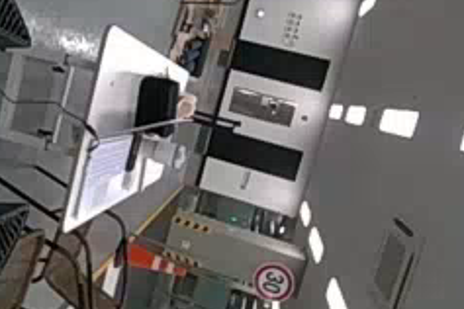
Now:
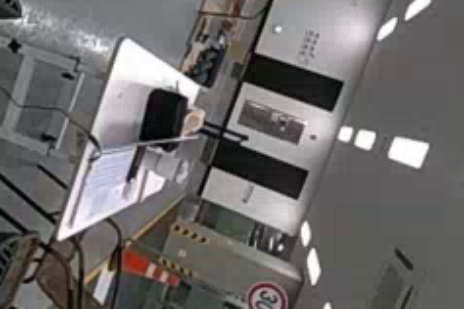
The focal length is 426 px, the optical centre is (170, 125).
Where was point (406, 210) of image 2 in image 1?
[401, 179]
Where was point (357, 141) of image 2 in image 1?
[348, 118]
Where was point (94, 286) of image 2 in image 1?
[103, 282]
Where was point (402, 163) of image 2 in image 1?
[394, 134]
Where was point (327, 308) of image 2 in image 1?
[333, 283]
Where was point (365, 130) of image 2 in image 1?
[355, 105]
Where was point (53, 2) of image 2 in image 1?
[36, 2]
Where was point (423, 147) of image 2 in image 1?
[413, 116]
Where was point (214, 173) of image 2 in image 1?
[210, 162]
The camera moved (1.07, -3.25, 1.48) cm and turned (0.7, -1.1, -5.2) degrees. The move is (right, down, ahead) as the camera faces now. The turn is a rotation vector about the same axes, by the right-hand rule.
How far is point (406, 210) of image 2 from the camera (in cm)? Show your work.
Match in image 1: (401, 179)
Lens distortion: small
Corrected for the turn = (401, 179) rotated by (-0.7, 1.1, 5.2) degrees = (406, 206)
Disparity in y = 206 - 210 = -4 px, too small to triangulate
Depth ~ 436.6 cm
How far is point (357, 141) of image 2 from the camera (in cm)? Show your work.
Match in image 1: (348, 118)
Lens distortion: small
Corrected for the turn = (348, 118) rotated by (-0.7, 1.1, 5.2) degrees = (357, 140)
Disparity in y = 140 - 141 = -1 px, too small to triangulate
Depth ~ 753.6 cm
